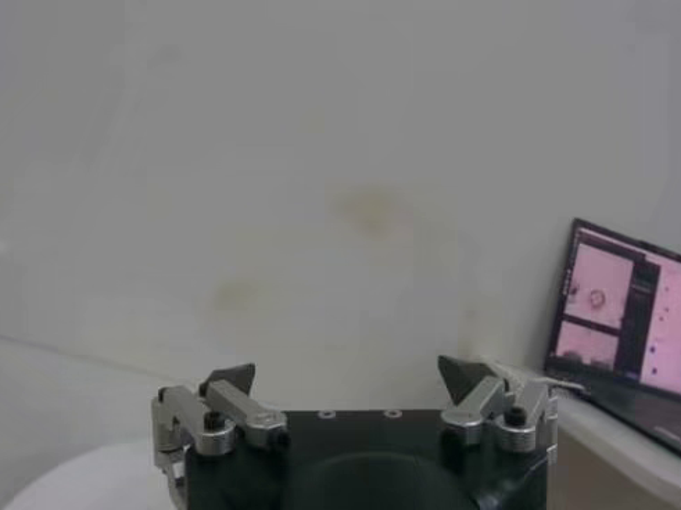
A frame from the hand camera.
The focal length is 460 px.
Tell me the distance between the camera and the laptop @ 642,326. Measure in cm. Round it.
77
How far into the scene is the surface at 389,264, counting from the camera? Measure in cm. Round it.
70
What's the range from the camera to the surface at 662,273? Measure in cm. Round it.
79
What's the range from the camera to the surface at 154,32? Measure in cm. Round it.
64
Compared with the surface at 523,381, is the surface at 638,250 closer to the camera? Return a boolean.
false
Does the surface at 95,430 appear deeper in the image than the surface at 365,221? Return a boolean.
false
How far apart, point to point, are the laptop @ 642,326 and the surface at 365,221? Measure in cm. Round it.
51
